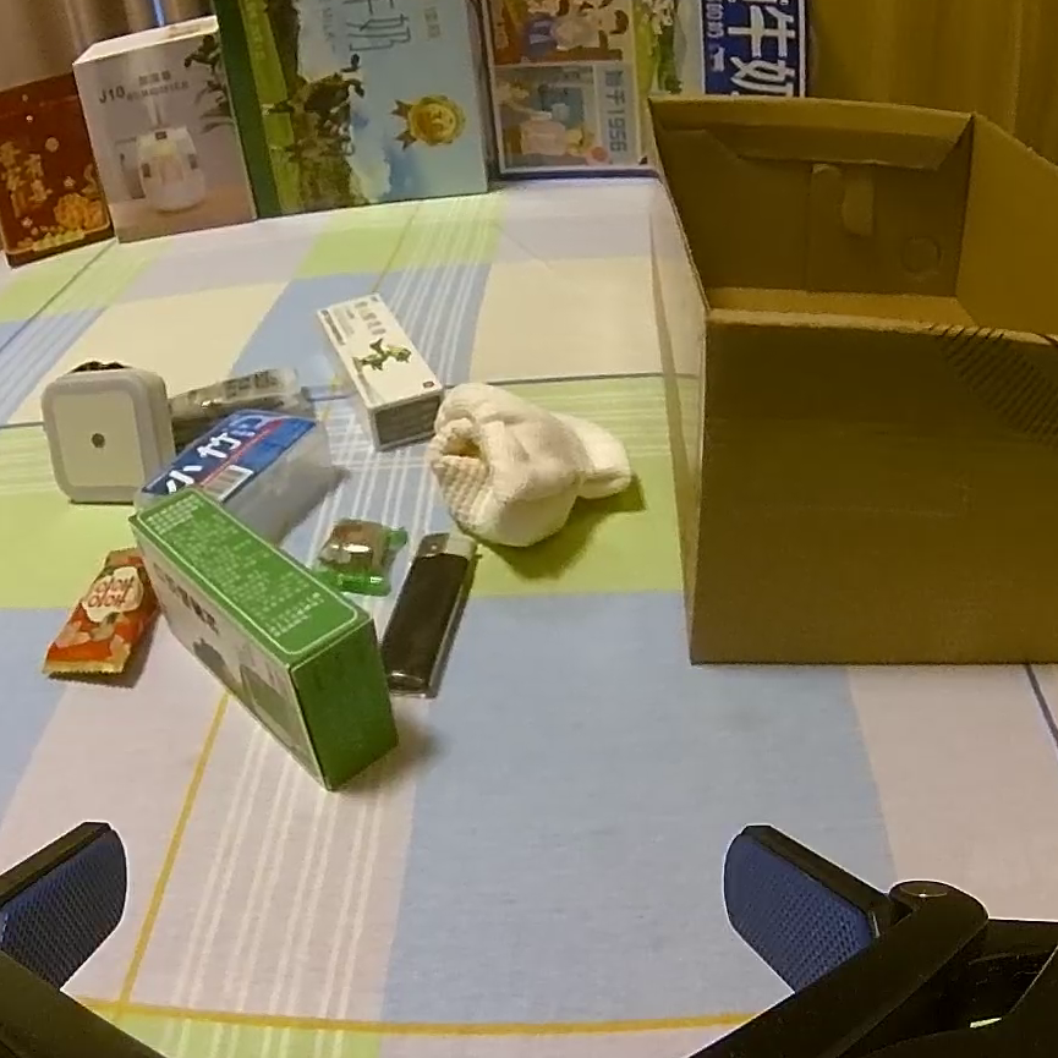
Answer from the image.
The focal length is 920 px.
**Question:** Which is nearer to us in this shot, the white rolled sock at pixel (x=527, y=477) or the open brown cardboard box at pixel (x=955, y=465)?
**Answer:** open brown cardboard box

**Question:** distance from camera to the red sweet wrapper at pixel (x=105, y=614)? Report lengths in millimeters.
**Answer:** 349

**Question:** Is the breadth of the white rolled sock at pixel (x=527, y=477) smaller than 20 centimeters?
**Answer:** yes

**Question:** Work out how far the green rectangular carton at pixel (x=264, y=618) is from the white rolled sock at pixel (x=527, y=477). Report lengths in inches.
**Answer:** 5

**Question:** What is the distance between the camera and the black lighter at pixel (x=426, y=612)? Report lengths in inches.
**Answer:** 13

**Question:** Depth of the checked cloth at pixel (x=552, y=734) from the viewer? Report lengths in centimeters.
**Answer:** 30

